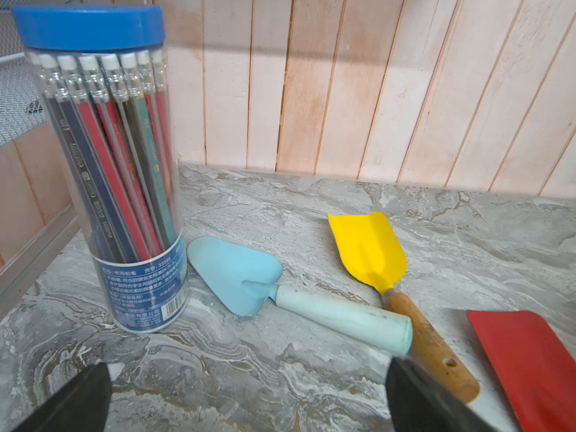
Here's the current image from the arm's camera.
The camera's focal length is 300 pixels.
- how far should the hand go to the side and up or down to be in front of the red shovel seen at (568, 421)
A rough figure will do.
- right 211 millimetres / down 118 millimetres
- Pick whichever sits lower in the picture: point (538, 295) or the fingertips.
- the fingertips
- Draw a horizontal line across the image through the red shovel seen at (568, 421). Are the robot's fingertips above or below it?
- above
